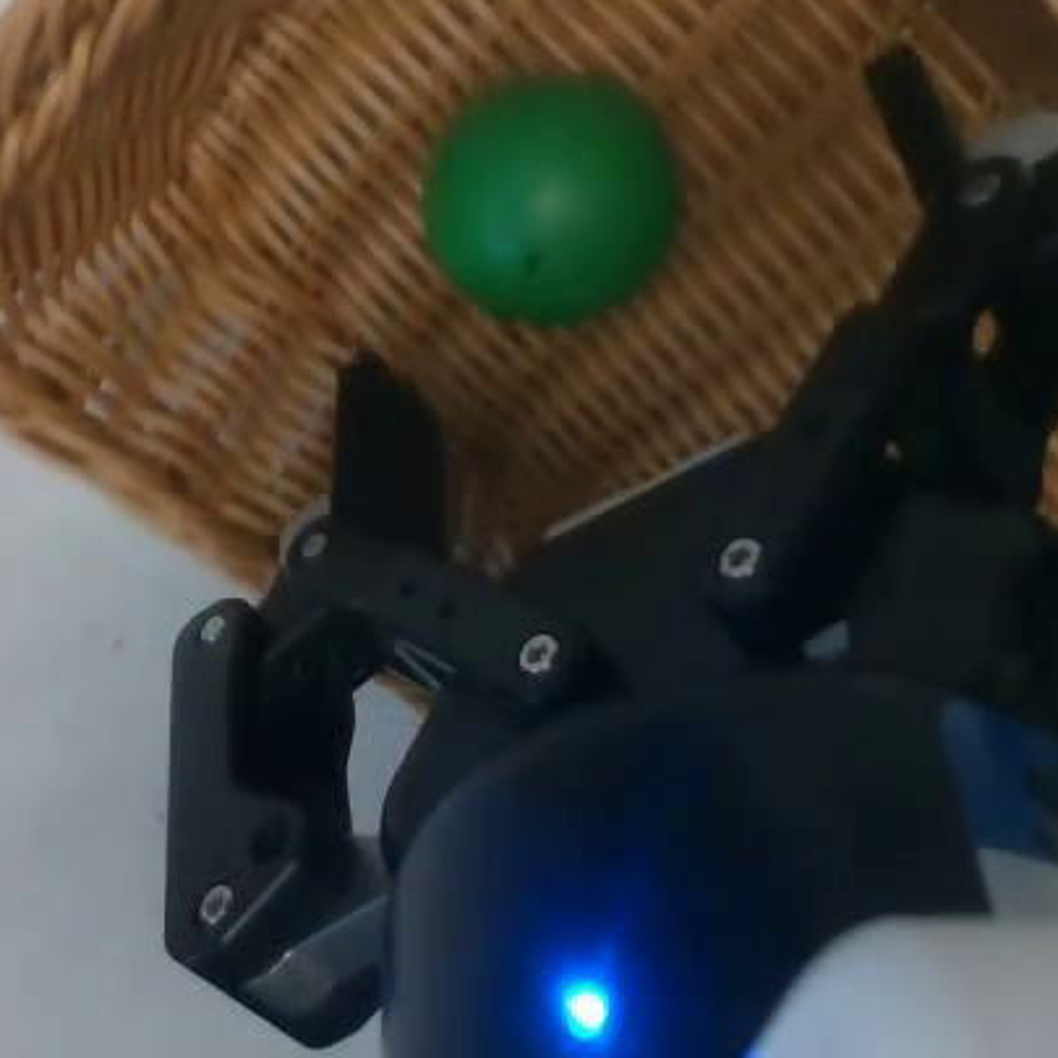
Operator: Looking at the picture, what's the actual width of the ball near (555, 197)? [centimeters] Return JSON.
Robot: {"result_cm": 4.5}
